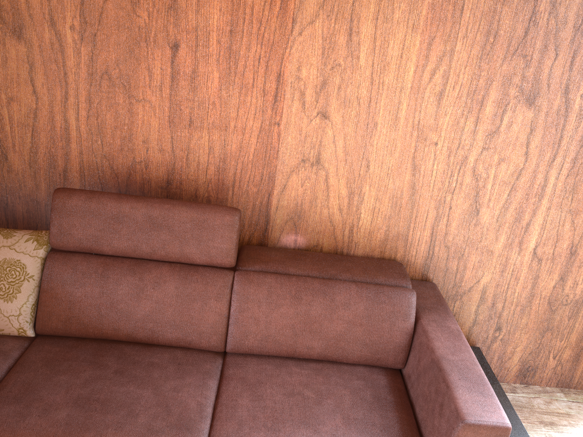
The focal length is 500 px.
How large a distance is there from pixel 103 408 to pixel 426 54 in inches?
59.0

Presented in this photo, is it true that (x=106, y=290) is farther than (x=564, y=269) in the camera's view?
No

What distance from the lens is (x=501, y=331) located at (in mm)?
2153

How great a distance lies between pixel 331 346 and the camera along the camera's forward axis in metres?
1.71

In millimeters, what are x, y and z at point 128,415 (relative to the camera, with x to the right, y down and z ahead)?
(-475, 537, 1398)

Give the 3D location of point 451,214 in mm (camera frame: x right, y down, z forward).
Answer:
(583, -28, 1945)

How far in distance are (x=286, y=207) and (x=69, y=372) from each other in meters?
0.91

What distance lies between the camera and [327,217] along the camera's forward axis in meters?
1.94

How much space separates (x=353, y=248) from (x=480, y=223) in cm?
50

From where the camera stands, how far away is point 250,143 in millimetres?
1828

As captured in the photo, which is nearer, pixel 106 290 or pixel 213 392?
pixel 213 392

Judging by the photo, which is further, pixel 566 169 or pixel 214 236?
pixel 566 169

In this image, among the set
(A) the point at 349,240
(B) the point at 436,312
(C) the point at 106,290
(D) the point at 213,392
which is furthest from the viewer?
(A) the point at 349,240

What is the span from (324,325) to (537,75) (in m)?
1.14

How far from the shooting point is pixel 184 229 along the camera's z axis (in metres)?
1.70

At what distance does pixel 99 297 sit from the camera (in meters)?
1.67

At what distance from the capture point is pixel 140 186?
1885 millimetres

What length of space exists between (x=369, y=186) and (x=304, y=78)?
1.52ft

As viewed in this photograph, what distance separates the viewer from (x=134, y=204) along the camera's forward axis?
5.54 ft

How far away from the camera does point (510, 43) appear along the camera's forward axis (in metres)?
1.71

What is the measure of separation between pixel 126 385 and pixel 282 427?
480 millimetres

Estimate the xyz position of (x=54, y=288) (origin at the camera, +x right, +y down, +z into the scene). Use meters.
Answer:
(-0.81, 0.22, 1.67)

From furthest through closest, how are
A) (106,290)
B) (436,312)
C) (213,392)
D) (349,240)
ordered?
(349,240), (436,312), (106,290), (213,392)
